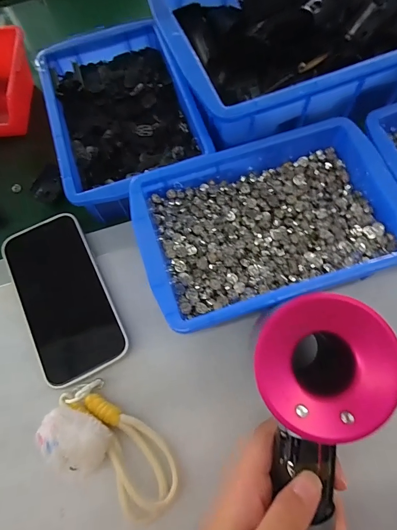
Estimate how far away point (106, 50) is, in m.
0.321
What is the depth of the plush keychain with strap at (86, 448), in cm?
24.0
